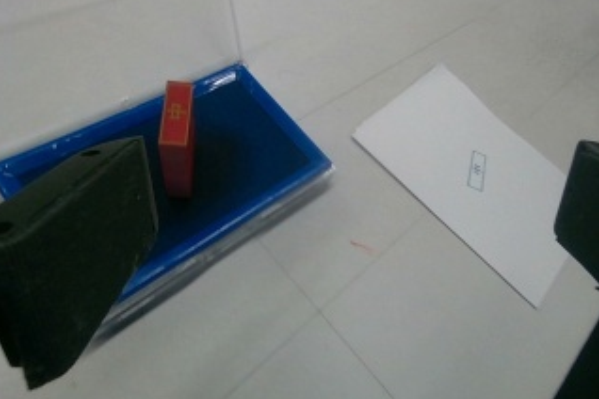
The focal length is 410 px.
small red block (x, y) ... (x=178, y=136)
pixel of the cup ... Cup not found.
